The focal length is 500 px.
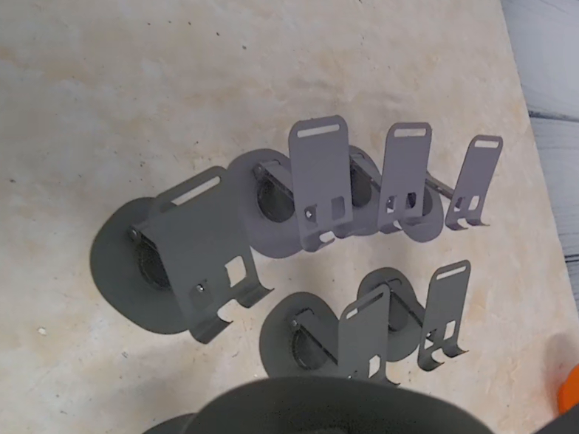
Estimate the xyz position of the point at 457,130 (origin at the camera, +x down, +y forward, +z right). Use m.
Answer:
(-0.095, 0.603, 0.208)

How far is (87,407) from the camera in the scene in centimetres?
28.8

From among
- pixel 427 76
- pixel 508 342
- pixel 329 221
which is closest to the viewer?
pixel 329 221

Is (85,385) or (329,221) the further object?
(329,221)

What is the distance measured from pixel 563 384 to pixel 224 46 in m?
0.537

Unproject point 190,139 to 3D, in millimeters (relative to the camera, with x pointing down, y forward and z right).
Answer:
(-49, 382, -68)

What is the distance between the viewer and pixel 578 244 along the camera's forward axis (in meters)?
0.693

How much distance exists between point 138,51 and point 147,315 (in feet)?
0.571

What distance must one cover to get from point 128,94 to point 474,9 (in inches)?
21.35

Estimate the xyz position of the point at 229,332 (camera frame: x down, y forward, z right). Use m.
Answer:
(0.079, 0.352, -0.041)

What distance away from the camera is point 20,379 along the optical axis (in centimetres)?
27.6

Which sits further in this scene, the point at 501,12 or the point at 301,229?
the point at 501,12

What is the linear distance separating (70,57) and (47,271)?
132mm

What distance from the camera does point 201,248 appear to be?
0.951 feet

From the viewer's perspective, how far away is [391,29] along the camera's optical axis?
1.892 ft

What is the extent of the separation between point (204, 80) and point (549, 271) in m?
0.521

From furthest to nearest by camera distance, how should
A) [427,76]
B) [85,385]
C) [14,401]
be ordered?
[427,76], [85,385], [14,401]

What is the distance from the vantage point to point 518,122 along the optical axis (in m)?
0.710

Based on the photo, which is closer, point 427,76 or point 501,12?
point 427,76

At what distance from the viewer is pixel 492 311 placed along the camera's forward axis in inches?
21.56

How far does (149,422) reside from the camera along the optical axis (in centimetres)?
30.4

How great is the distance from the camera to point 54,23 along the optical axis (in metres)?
0.352

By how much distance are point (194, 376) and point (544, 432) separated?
0.260 m
